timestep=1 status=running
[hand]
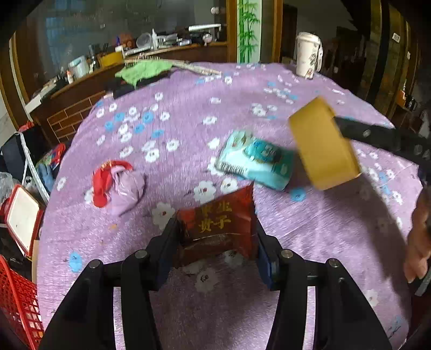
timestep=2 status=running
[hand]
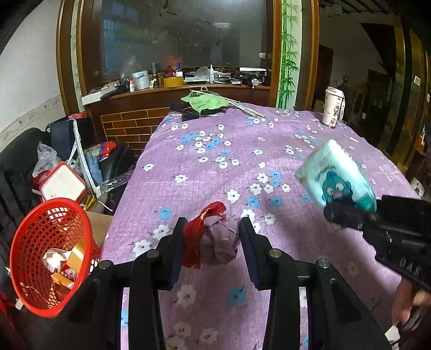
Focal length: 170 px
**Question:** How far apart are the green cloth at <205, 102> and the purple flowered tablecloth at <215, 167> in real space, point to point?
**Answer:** 0.349 m

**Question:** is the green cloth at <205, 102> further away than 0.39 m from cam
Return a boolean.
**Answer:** true

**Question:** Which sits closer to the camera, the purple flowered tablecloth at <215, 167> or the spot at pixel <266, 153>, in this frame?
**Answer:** the purple flowered tablecloth at <215, 167>

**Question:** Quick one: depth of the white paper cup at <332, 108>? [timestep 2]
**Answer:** 0.535 m

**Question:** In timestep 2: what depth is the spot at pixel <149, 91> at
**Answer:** 0.760 m

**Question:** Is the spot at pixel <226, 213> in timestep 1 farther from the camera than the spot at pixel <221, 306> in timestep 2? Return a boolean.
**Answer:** false

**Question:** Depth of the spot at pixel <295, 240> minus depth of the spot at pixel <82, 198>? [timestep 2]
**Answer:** -0.321 m

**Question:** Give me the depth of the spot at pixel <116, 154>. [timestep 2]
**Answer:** 0.836 m

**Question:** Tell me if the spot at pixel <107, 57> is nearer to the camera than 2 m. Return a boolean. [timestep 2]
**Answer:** true

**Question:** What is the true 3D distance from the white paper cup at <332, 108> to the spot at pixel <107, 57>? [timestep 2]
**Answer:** 1.429 m

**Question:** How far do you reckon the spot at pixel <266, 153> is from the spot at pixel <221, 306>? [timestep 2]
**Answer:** 0.334 m

